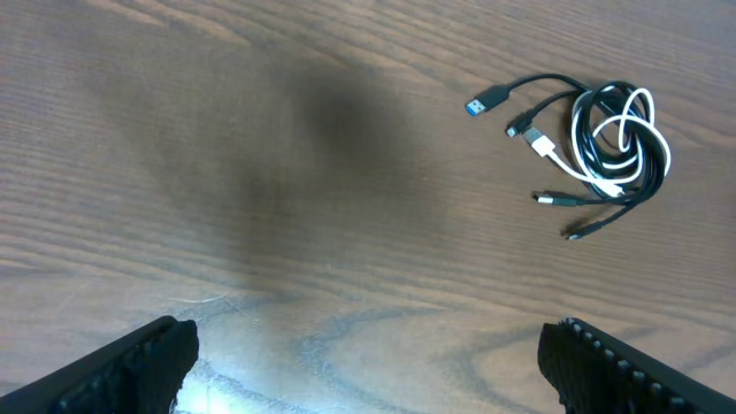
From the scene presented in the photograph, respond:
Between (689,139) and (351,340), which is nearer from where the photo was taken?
(351,340)

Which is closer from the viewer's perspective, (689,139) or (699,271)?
(699,271)

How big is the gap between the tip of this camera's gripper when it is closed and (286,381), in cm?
17.8

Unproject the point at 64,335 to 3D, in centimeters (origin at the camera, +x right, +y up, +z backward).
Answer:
(-18.4, -7.6, -22.1)

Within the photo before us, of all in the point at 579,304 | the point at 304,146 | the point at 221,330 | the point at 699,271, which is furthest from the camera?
the point at 699,271

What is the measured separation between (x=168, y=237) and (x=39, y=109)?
11.8cm

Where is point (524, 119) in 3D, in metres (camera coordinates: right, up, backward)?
(0.133, 0.077, -0.322)

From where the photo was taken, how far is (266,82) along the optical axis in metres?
0.281

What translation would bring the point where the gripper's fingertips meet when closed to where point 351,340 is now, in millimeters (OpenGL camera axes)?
(-13, -59, -164)

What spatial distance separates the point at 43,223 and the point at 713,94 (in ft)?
1.979

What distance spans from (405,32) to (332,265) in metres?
0.205

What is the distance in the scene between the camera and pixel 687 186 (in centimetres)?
35.8

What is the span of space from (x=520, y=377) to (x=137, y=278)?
0.916ft

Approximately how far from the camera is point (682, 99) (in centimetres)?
38.0

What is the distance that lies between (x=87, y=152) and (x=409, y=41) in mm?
254

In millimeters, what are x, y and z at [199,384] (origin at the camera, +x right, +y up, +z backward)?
(-108, -111, -233)

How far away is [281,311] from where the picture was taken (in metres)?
0.252

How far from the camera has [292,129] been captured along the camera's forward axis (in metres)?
0.278

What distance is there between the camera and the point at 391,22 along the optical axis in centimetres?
31.7

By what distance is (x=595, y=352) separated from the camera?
8.0cm

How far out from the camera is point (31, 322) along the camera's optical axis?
0.718 feet

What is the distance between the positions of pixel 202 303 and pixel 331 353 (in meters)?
0.092

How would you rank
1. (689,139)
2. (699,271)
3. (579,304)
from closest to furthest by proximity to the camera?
(579,304) < (699,271) < (689,139)

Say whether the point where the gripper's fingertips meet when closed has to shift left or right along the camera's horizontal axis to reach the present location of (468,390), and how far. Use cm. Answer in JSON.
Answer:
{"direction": "right", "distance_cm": 7.2}

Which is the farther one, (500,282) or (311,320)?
(500,282)

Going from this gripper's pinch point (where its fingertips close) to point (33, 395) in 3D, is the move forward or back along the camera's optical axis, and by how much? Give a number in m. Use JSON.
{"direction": "back", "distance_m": 0.036}

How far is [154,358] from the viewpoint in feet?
0.273
